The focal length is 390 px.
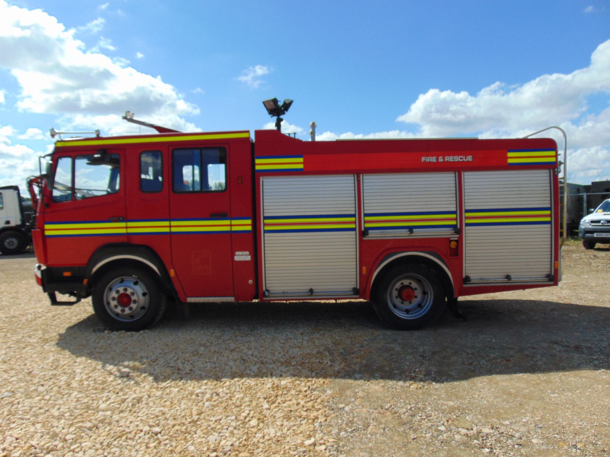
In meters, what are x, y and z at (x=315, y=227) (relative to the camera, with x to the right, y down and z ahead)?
(0.15, -0.01, 5.26)

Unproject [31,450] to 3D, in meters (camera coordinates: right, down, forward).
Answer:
(-2.03, 1.65, 2.91)

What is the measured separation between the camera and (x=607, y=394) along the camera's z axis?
3.56m

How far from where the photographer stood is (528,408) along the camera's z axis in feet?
11.0

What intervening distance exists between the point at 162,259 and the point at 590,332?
579 cm

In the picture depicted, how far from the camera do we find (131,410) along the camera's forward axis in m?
3.43

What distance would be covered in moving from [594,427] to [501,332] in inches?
88.0

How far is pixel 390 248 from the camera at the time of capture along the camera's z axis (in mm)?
5266

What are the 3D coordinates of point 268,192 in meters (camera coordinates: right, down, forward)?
(-0.49, -0.48, 5.25)

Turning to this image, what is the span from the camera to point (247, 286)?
209 inches

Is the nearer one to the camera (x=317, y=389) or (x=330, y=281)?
(x=317, y=389)

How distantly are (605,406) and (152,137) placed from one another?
5783 millimetres

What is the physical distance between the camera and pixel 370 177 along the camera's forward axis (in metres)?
5.27

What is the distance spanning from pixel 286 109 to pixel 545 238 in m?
4.51

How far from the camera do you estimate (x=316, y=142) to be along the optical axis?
5254mm

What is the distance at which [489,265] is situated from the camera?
5324 millimetres

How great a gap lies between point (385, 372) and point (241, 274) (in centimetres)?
227

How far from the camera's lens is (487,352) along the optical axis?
4.53 meters

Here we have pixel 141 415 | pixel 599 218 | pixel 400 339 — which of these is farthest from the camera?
pixel 599 218

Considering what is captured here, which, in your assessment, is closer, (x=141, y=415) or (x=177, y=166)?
(x=141, y=415)

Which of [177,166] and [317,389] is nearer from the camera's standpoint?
[317,389]

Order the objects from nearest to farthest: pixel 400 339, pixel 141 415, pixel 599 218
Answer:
pixel 141 415
pixel 400 339
pixel 599 218

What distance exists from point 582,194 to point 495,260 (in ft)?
50.6
